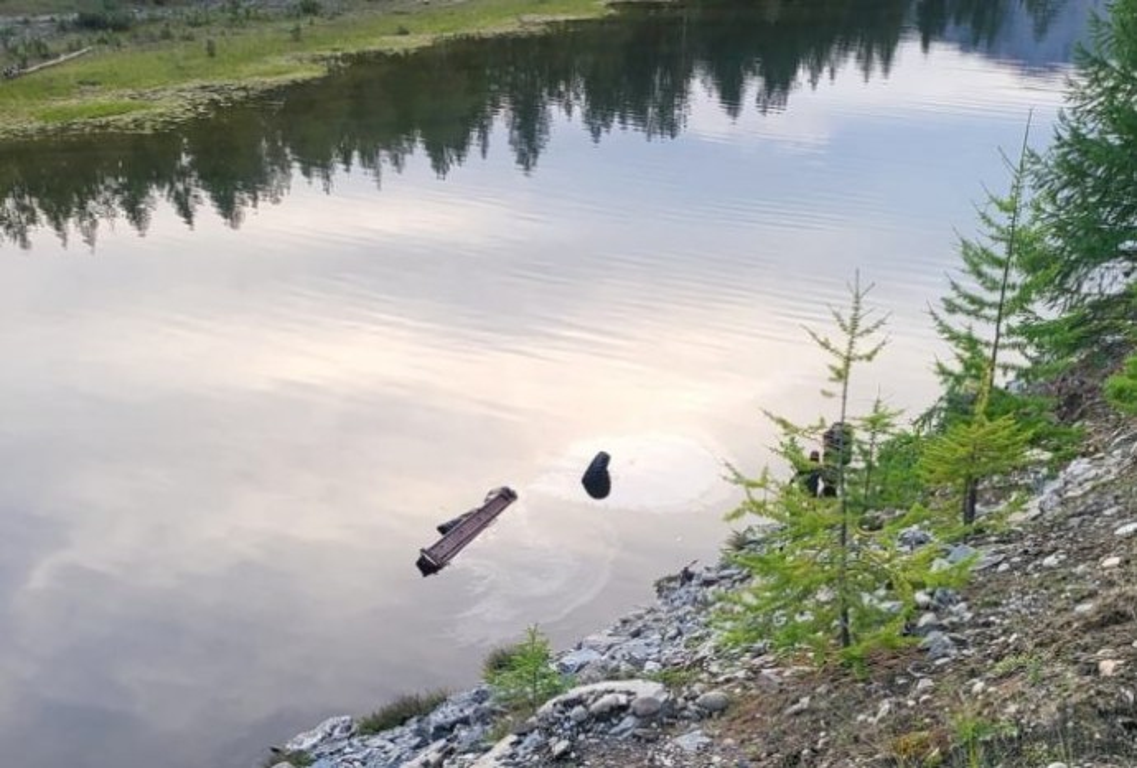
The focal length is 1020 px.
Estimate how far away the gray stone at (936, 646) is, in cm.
957.8
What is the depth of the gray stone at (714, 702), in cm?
1068.8
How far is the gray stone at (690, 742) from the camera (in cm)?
1000.8
